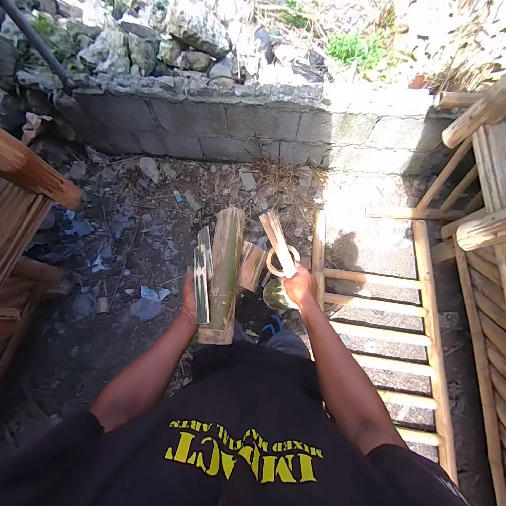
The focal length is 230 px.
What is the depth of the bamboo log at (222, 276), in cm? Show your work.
Opposite edges: (229, 207), (214, 345)
Real size ≈ 31.8 cm
Size in the image = √((229 - 214)² + (345 - 207)²) = 139 px
Depth = focal length × real size / size in the image = 230 × 31.8 / 139 = 52.6 cm
